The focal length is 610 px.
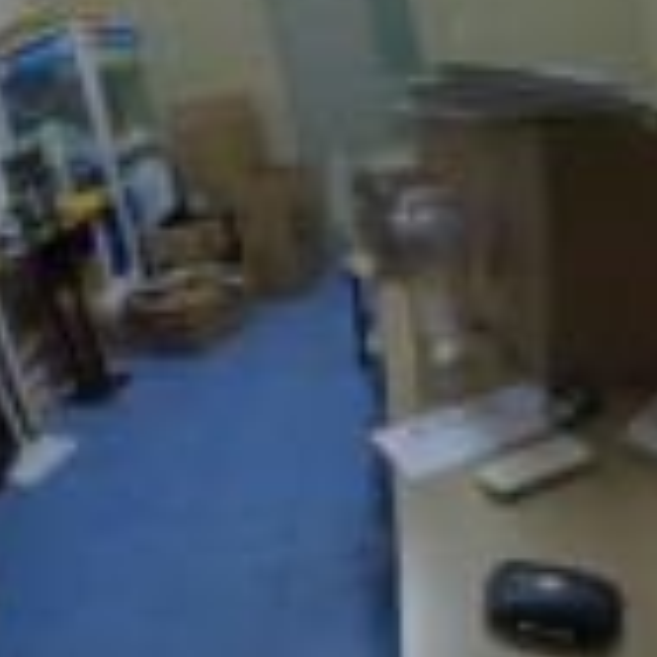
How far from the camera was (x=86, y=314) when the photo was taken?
2.514 m

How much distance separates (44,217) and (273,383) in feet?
4.087

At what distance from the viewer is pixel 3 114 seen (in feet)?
9.967

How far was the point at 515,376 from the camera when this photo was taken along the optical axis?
711 mm

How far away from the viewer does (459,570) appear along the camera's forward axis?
0.427 m

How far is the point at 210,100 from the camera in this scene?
3.288 m

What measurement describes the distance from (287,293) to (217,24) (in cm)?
189.5

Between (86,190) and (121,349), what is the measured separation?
3.243 ft

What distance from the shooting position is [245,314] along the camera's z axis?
303.2cm

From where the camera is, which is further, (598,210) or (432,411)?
(432,411)

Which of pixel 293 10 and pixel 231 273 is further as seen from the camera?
pixel 293 10

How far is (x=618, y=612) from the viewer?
1.130 ft

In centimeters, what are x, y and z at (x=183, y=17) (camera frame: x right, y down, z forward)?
(-83.0, -212.6, 352.3)

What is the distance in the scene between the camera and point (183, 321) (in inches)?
106.87

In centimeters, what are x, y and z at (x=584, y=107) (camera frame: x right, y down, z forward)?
(27.4, -25.4, 57.3)

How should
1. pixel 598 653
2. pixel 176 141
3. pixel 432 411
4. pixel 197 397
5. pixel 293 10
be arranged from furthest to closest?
1. pixel 293 10
2. pixel 176 141
3. pixel 197 397
4. pixel 432 411
5. pixel 598 653

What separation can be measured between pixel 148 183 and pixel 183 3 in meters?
1.350

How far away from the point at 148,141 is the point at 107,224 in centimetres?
70.8

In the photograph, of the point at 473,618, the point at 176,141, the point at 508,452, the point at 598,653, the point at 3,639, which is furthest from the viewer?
the point at 176,141

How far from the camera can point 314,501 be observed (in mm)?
1680

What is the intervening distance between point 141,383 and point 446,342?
6.827 feet

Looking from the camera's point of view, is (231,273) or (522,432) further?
(231,273)

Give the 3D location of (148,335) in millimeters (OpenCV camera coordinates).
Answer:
(-850, 11, 2825)
